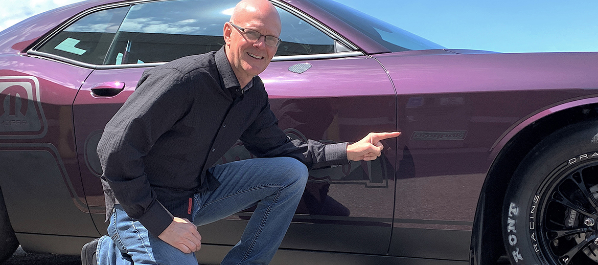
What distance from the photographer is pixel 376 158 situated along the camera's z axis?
69.4 inches

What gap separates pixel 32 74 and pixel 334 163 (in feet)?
5.08

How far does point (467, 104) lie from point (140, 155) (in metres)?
1.21

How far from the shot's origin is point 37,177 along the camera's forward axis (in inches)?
83.6

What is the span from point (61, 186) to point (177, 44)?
887 mm

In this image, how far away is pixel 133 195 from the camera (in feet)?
4.62

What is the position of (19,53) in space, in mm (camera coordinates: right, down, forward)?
(-1471, -413, 2322)

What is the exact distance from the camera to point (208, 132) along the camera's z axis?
1635 millimetres

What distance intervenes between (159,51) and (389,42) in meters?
1.15

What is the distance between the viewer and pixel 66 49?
2.33 m

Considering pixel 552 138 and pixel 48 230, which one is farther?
pixel 48 230

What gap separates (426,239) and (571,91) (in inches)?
31.2

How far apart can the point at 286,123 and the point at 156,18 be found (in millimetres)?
1038

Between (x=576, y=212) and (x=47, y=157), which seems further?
(x=47, y=157)

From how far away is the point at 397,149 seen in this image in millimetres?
1751

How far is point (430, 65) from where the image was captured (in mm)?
1843

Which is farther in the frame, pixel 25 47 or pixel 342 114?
pixel 25 47

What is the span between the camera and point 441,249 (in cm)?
182

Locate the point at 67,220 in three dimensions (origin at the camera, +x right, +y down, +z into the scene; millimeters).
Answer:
(-1132, 429, 2158)

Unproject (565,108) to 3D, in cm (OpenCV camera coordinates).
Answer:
(99, -9, 164)

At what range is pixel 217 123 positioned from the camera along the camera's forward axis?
1657 mm
